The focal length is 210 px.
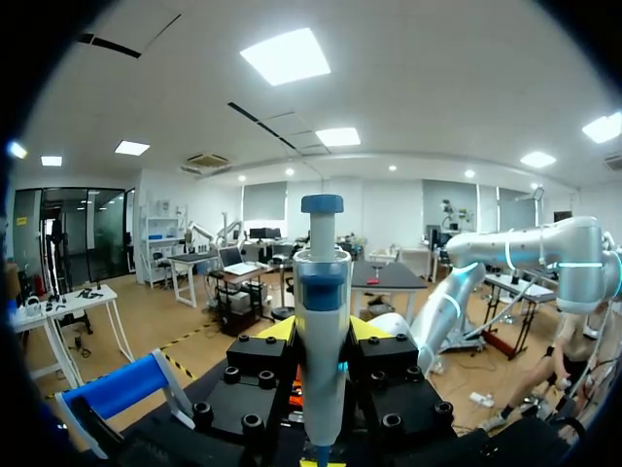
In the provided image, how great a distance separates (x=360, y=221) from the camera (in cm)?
516.4

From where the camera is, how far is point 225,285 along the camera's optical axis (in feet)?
6.597

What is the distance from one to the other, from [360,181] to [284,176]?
194.4cm

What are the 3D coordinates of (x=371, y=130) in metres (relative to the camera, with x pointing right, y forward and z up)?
(0.745, 2.615, 1.625)

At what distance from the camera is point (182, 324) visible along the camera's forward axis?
6.902 ft

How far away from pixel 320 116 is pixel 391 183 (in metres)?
3.232

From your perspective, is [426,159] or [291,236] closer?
[426,159]

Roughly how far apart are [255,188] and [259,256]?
2.106 m

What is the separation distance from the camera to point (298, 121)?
239.0 centimetres

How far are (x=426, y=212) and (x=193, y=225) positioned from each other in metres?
5.030

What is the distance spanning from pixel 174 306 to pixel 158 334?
91.4cm

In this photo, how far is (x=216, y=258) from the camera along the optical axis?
311.9 centimetres

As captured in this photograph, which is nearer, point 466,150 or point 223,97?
point 223,97

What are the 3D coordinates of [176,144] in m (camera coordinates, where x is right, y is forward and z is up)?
(-2.384, 2.515, 1.633)

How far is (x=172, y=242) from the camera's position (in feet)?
12.960

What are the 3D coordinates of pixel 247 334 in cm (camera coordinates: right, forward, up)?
(-85.7, 215.5, -107.1)

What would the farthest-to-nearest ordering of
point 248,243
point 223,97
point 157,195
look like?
point 248,243
point 157,195
point 223,97

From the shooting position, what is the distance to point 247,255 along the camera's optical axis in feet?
18.235

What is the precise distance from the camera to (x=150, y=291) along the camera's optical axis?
2.986 meters

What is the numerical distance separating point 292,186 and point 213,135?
126.50 inches

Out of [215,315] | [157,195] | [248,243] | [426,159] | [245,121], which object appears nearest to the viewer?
[245,121]

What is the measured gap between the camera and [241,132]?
8.474 ft

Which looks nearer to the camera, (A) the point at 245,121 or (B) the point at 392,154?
(A) the point at 245,121
